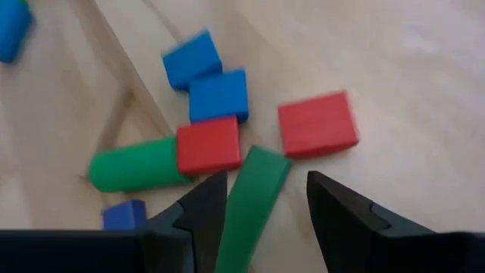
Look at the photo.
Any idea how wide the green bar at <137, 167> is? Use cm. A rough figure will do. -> 3 cm
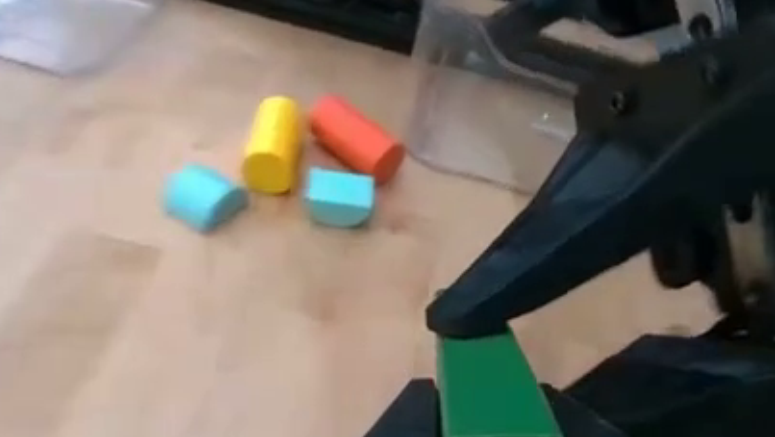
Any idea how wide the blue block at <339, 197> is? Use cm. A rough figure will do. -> 4 cm
